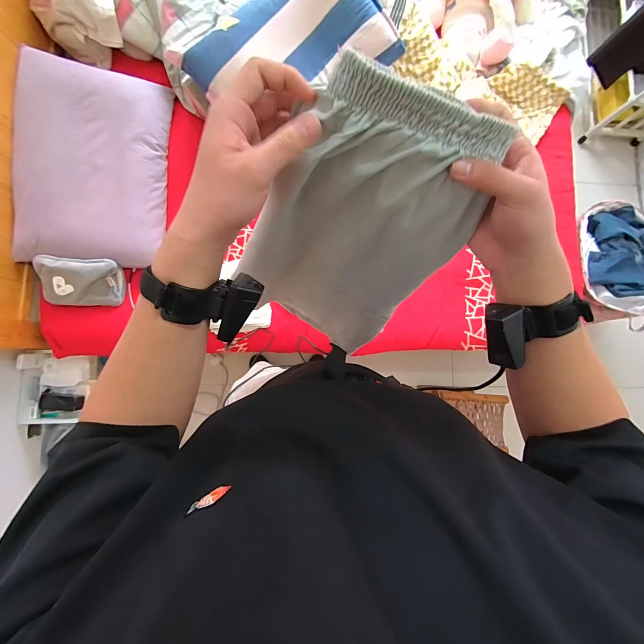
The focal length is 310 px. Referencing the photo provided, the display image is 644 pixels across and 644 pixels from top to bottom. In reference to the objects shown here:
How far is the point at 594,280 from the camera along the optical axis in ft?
4.484

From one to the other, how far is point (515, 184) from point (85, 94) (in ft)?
4.652

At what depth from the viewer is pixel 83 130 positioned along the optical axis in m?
1.038

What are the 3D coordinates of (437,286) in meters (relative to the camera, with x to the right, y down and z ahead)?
(0.442, -0.136, 1.168)

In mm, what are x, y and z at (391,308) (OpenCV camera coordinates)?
(109, -21, 480)

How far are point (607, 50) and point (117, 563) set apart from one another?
9.211 ft

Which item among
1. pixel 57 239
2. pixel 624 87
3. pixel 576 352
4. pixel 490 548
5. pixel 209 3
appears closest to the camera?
pixel 490 548

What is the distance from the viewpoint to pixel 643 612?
16.1 centimetres

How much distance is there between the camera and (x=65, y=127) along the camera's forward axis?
3.312 ft

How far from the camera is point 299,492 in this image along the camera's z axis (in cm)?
22.4

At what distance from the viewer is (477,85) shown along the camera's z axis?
3.963ft

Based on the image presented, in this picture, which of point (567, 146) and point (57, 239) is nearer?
point (57, 239)

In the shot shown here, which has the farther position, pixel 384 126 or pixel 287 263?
pixel 287 263

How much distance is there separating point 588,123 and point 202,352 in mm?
2680

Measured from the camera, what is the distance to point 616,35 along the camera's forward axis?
5.305 ft

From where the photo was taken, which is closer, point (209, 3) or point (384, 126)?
point (384, 126)

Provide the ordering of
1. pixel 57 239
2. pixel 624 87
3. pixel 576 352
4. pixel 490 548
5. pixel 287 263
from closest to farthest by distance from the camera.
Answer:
pixel 490 548 → pixel 576 352 → pixel 287 263 → pixel 57 239 → pixel 624 87

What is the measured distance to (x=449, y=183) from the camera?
26.9 centimetres

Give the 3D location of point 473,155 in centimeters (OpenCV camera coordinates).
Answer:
(12.5, -13.7, 25.2)

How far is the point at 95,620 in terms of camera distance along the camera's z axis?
154mm

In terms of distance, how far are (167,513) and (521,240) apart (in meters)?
0.358

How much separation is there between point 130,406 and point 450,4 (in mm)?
1900

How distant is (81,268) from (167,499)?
3.613 feet
